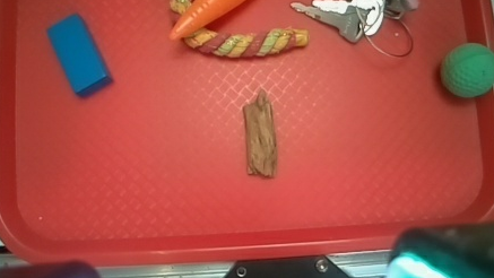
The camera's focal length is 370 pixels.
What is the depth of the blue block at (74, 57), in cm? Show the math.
True size: about 2.9 cm
Opposite edges: (61, 64), (95, 47)
Size in the image = sqrt((95 - 61)^2 + (64 - 47)^2) = 38 px
Depth = focal length * true size / size in the image = 370 * 2.9 / 38 = 28.2 cm
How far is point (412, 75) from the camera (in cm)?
30.2
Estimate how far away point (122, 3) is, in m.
0.299
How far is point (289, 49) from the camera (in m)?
0.300
